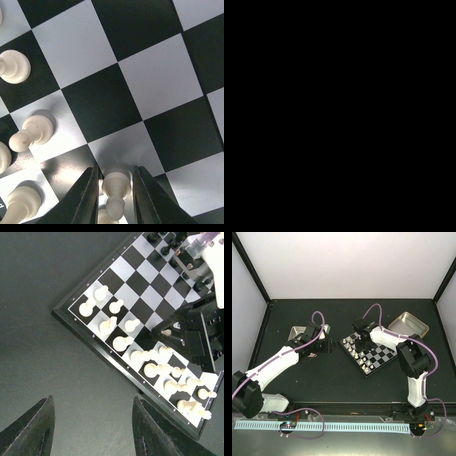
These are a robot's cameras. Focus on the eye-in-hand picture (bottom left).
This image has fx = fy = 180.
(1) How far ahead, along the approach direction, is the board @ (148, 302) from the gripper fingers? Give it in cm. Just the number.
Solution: 21.1
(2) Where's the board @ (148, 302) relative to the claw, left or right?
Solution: right
